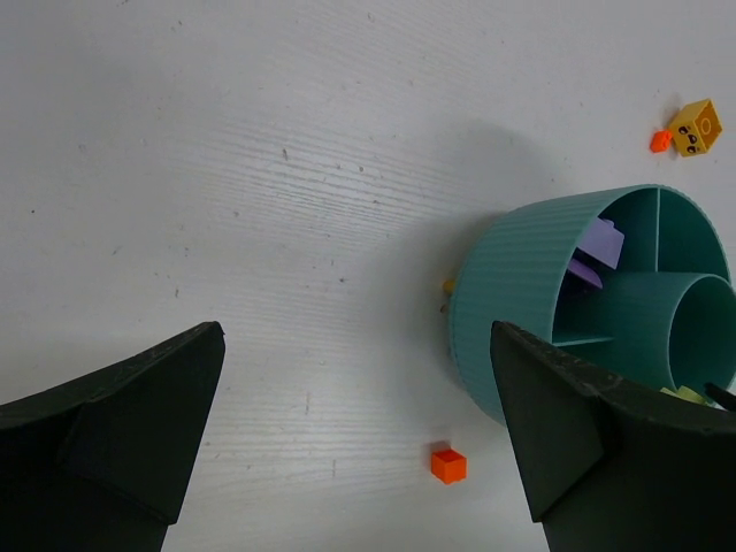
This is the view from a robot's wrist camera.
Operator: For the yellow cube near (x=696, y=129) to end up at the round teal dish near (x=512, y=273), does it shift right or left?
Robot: Left
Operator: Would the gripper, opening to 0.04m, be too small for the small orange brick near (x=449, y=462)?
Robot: No
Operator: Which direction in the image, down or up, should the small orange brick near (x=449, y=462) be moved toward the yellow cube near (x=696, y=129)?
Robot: Up
